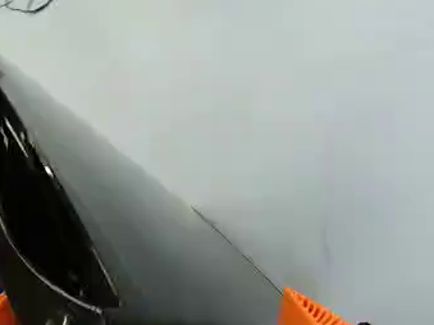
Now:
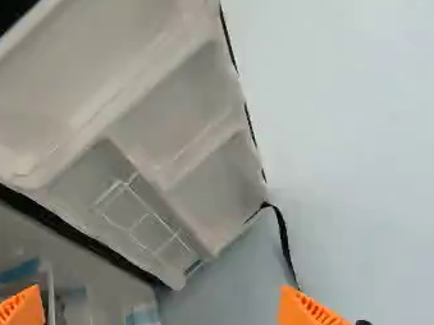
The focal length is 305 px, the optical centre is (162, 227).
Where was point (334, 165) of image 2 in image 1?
[383, 78]
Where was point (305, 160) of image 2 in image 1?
[349, 75]
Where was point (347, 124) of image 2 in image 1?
[399, 31]
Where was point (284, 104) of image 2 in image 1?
[326, 13]
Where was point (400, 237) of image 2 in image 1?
out of view
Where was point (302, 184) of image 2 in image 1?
[345, 102]
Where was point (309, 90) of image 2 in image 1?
out of view
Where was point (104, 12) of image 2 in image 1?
out of view
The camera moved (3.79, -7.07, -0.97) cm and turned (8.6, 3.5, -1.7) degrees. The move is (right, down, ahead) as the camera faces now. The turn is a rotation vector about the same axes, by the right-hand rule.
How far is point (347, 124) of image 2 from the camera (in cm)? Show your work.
In image 1: (399, 31)
Lens distortion: too large to triangulate
Depth ≈ 92.0 cm
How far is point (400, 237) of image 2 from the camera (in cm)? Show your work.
In image 1: out of view, so can't triangulate
Depth ≈ 74.2 cm
